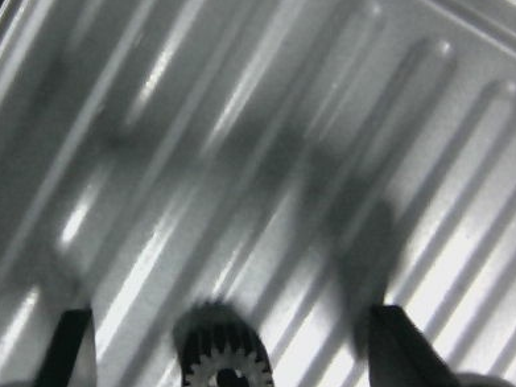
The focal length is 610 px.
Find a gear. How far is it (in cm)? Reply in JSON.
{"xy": [227, 374], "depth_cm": 14.5}
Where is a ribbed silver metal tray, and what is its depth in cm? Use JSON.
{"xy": [277, 81], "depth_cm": 14.5}
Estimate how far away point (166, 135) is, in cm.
14.6
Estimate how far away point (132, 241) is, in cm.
14.8
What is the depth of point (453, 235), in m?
0.150
